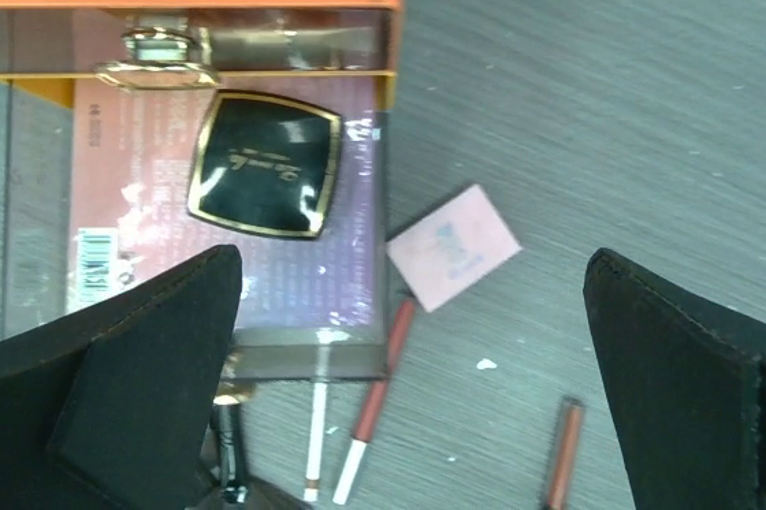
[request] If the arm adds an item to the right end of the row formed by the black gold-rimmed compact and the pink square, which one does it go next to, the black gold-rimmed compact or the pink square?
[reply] The pink square
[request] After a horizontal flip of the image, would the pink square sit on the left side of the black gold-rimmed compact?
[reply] Yes
